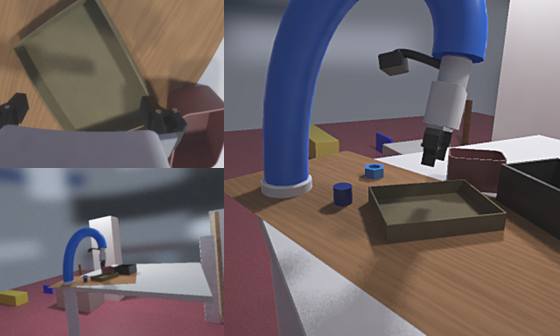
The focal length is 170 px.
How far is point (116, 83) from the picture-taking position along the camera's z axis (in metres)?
0.228

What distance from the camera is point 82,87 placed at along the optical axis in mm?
237

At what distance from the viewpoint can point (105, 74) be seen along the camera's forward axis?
8.85 inches

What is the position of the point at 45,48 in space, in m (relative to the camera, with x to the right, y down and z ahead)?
(-0.095, -0.049, 0.222)

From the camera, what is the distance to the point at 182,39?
0.197 metres

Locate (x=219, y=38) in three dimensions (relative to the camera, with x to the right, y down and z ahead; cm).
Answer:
(14.6, -5.3, 19.0)

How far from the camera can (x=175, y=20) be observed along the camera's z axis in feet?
0.621

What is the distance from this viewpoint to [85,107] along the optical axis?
249mm

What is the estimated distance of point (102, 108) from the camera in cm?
24.6

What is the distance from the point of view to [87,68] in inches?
8.86

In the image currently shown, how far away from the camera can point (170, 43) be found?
0.201m
